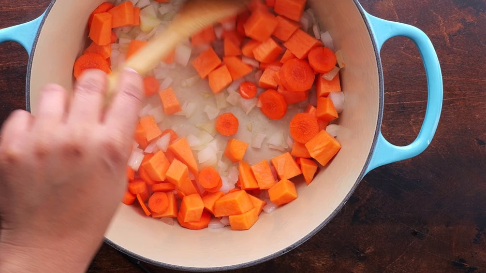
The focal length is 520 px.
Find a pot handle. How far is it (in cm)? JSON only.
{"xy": [433, 92], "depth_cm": 35.3}
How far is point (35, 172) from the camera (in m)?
0.26
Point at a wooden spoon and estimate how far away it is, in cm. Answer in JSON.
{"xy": [186, 25], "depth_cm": 41.6}
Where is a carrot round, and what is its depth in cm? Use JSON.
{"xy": [90, 64], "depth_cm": 42.3}
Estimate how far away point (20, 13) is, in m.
0.41
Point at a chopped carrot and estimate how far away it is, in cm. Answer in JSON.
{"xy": [301, 43], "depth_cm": 42.6}
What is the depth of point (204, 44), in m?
0.44
